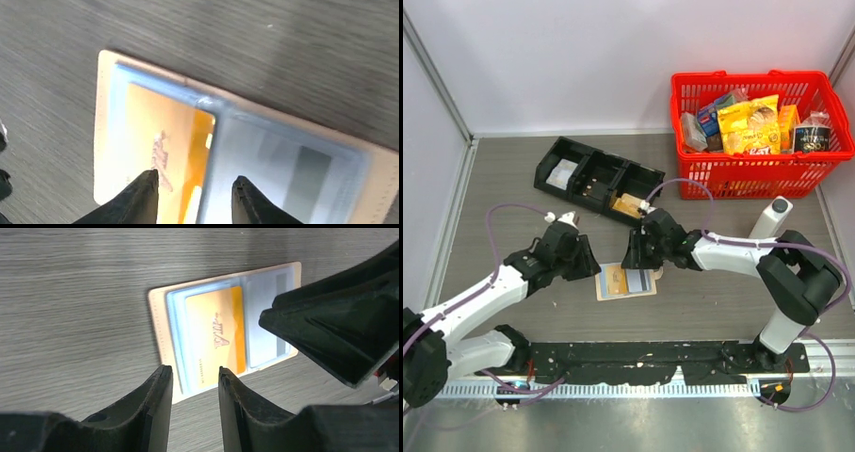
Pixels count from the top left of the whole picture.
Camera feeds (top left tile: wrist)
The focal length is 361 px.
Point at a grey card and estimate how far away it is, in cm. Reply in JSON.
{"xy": [295, 175], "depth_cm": 15.6}
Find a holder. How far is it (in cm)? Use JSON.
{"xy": [386, 177], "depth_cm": 13.7}
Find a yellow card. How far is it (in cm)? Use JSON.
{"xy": [166, 139], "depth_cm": 18.7}
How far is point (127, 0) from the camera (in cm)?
18.2
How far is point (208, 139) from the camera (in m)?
0.17
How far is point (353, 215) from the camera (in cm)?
14.9
